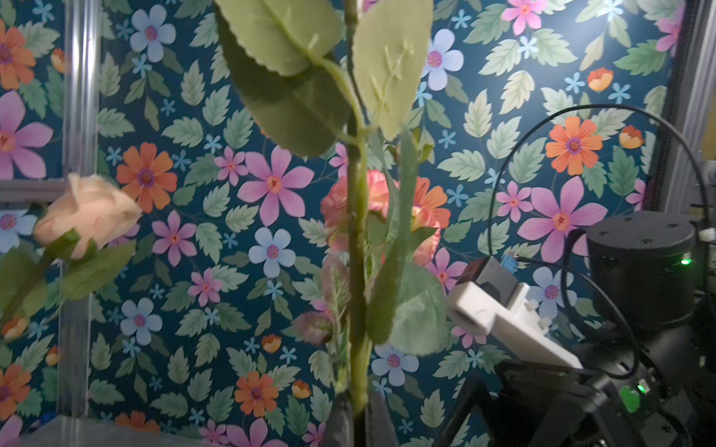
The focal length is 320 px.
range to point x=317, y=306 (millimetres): 590
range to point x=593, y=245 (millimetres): 221
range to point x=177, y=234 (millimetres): 602
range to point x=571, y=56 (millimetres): 509
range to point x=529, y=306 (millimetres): 233
